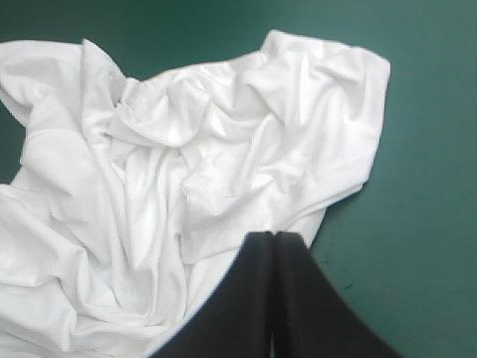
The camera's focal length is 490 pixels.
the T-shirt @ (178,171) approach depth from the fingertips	26.5 cm
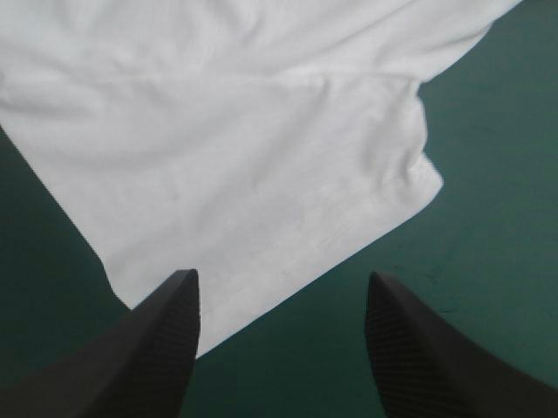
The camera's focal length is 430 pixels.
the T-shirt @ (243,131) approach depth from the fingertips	12.9 cm
